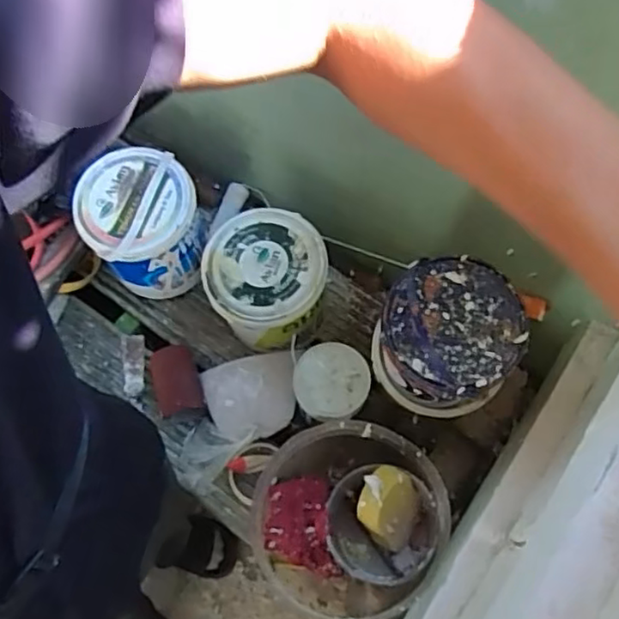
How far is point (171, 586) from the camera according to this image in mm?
1358

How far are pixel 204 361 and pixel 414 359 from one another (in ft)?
1.518

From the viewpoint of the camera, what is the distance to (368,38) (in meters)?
0.284

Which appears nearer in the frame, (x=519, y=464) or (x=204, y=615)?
(x=519, y=464)

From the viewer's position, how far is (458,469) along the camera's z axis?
3.257ft

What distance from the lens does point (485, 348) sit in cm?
66.5

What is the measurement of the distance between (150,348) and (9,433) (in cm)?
71.6

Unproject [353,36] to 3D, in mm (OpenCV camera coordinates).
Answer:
(20, -125, 291)

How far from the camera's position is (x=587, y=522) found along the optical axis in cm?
45.6

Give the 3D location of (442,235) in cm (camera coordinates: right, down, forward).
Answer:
(17.5, -9.7, 83.7)

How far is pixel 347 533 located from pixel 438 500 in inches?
6.47

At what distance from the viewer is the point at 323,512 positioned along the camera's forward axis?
0.802m

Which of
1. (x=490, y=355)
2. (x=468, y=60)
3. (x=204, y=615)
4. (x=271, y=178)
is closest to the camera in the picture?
(x=468, y=60)

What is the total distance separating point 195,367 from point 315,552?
1.170 feet

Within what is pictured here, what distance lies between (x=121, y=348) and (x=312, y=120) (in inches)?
19.44

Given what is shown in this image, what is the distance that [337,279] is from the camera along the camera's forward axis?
1056mm

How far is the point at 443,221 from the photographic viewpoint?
808mm

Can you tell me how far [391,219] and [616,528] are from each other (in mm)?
531

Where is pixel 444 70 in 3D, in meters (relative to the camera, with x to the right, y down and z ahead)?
(0.056, -0.099, 0.263)

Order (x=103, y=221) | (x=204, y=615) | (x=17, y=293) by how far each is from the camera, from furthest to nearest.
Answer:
1. (x=204, y=615)
2. (x=103, y=221)
3. (x=17, y=293)

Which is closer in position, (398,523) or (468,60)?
(468,60)

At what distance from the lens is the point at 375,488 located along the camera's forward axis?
756 millimetres

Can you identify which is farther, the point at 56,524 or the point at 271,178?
the point at 271,178
